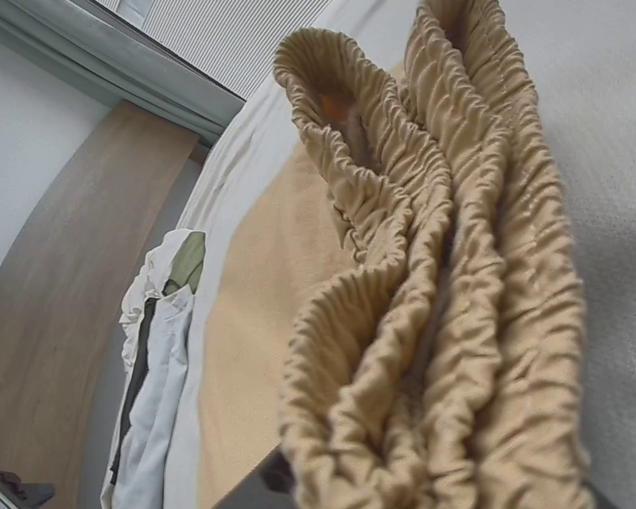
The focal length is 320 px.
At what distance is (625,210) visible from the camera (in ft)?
0.189

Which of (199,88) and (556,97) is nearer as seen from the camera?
(556,97)

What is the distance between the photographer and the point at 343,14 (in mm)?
513

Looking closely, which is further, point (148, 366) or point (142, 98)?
point (142, 98)

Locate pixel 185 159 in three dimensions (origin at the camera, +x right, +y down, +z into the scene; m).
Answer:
(-0.568, -0.374, 1.333)

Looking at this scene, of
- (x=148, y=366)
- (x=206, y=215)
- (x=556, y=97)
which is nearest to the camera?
(x=556, y=97)

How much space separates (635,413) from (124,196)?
1355 mm

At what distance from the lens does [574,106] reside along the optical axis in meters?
0.078

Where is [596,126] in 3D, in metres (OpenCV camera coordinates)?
(0.083, -0.038, 0.069)

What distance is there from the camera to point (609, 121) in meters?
0.065

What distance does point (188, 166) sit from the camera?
1.339m

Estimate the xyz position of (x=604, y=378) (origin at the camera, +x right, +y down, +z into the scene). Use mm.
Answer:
(63, 32, 54)

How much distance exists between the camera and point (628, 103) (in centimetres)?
6.0

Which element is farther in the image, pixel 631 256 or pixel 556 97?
pixel 556 97

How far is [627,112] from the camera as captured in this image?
60mm

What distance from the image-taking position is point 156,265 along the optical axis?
64.0 cm

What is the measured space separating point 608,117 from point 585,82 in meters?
0.020

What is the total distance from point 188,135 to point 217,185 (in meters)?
0.845

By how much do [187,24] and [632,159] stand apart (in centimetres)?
150.8

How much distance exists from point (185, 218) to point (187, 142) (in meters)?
0.546

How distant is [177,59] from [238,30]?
296mm

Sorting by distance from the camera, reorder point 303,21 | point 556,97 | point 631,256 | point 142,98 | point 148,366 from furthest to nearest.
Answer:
point 142,98 > point 303,21 > point 148,366 > point 556,97 > point 631,256

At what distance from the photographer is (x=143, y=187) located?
3.902ft
